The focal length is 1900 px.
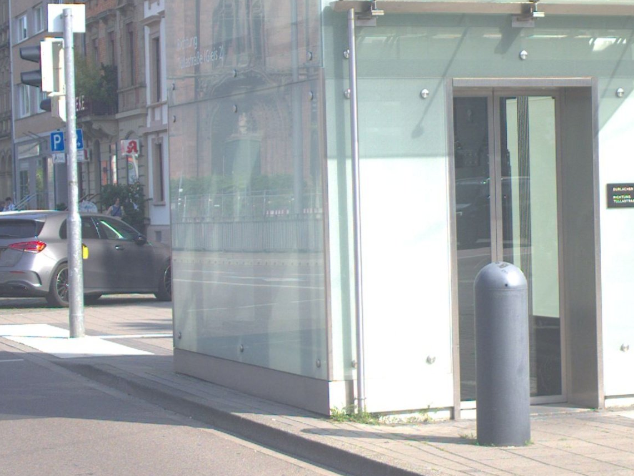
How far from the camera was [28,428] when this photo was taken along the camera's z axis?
13390 mm

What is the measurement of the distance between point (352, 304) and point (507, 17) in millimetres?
2045

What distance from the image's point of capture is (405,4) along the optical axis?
454 inches

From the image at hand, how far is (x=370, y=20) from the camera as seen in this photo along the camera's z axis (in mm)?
11716

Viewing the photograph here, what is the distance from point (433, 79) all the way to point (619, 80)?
4.35 ft

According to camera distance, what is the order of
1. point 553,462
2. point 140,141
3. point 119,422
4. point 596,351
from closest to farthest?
1. point 553,462
2. point 596,351
3. point 119,422
4. point 140,141

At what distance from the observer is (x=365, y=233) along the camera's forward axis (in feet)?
38.9

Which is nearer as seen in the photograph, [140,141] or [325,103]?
[325,103]

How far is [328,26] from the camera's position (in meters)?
11.8

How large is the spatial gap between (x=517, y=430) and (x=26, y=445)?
368 cm

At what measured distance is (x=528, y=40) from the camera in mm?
12252

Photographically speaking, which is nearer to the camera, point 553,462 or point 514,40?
point 553,462

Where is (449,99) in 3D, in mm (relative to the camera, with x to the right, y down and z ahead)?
(839, -870, 12073)

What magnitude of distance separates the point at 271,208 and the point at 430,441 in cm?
208

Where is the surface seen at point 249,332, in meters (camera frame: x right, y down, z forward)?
(-0.48, 0.68, 13.64)

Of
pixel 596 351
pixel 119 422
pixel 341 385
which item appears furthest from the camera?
pixel 119 422

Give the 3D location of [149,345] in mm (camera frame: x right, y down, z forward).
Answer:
(-1845, 1176, 20996)

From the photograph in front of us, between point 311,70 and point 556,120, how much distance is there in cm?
180

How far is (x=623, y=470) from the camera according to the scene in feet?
33.7

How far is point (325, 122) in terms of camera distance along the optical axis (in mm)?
12015

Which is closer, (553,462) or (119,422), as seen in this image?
(553,462)

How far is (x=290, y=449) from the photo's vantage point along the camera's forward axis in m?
11.4

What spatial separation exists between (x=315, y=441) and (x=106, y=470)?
1293mm
